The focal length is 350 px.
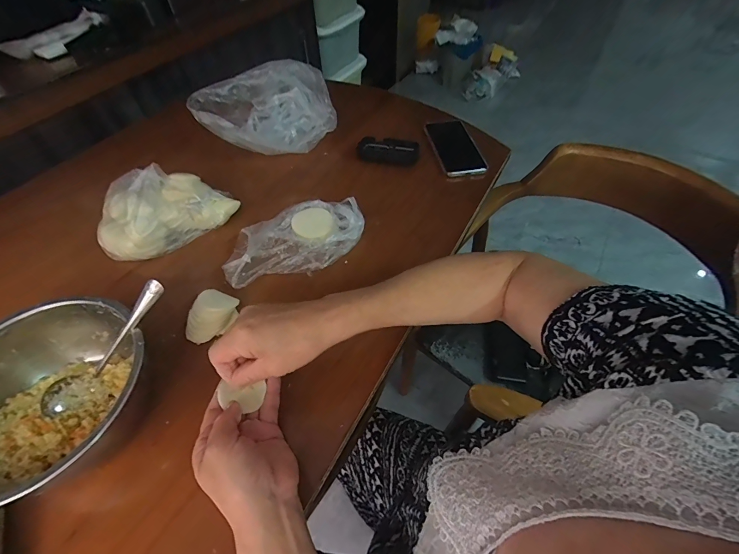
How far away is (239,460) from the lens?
0.281 metres

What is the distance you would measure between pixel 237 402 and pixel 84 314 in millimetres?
201

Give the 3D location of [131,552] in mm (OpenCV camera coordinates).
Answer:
(-200, 232, 293)

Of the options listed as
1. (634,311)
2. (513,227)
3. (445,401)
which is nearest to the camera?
(634,311)

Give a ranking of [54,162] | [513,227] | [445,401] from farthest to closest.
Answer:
1. [513,227]
2. [445,401]
3. [54,162]

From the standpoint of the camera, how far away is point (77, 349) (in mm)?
402

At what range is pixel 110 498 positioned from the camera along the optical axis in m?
0.321

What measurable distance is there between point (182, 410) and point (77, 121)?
750 mm

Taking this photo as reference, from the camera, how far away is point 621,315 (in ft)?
0.826

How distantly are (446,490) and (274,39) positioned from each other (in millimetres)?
1388

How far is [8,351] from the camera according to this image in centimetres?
36.7

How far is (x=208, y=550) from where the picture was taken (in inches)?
11.77

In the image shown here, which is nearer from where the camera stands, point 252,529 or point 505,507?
point 505,507

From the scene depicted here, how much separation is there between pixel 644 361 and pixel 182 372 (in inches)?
16.90

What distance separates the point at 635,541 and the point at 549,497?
4.4 centimetres

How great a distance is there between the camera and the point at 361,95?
29.65 inches

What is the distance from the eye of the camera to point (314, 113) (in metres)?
0.673

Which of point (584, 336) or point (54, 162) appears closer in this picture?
point (584, 336)

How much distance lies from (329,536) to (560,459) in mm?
935

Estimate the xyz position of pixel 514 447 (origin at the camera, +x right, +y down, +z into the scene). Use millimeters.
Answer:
(107, 125, 256)

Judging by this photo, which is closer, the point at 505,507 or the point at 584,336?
the point at 505,507

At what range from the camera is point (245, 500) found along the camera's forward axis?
268 millimetres

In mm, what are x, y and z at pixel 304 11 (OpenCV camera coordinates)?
(-223, -914, 1210)
